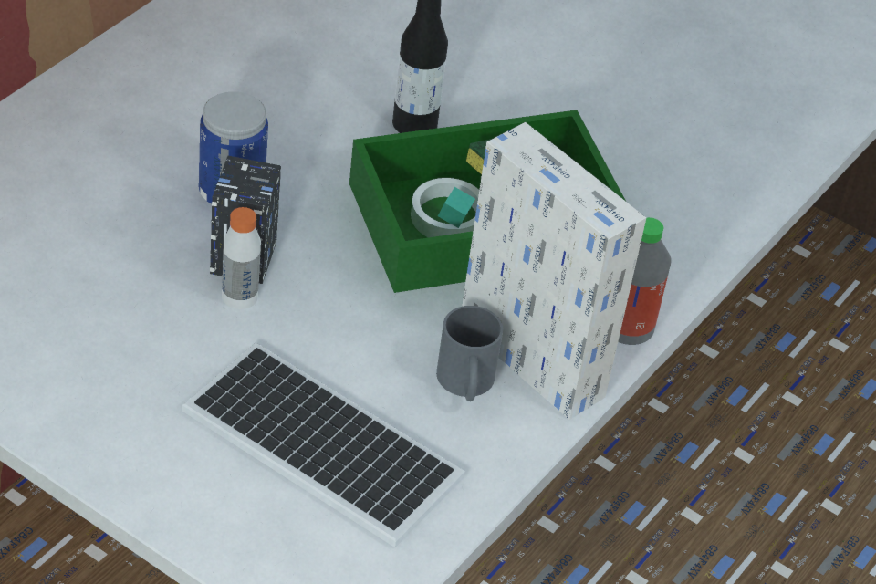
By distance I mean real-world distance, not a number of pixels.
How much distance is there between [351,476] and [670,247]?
576 millimetres

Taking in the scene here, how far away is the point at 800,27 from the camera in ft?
9.85

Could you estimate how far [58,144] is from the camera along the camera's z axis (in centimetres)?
267.3

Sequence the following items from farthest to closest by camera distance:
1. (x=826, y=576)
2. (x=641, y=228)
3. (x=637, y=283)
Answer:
(x=826, y=576) > (x=637, y=283) > (x=641, y=228)

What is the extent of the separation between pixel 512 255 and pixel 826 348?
138.1 centimetres

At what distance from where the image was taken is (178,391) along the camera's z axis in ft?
7.87

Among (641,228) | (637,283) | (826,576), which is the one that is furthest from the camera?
(826,576)

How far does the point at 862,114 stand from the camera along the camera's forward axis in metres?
2.88

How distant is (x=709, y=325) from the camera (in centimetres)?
362.5

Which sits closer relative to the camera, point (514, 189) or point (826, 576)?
point (514, 189)

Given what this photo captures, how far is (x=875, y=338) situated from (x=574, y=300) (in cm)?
146.1

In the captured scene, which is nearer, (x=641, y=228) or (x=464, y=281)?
(x=641, y=228)

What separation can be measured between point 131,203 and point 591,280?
2.126ft

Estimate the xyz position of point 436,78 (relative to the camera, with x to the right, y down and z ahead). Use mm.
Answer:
(-2, -273, 2688)

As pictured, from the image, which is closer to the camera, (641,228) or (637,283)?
(641,228)

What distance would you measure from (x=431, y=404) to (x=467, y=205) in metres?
0.29

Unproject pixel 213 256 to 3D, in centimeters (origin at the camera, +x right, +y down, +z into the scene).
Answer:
(-26.9, -4.2, 251.3)

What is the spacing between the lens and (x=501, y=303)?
2.43m

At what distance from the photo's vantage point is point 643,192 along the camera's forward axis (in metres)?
2.72

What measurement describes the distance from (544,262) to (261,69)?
2.167ft

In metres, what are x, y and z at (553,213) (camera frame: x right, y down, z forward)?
(0.125, -0.085, 2.275)

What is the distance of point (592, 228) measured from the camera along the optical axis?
2.23 meters

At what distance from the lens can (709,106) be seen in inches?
112.43
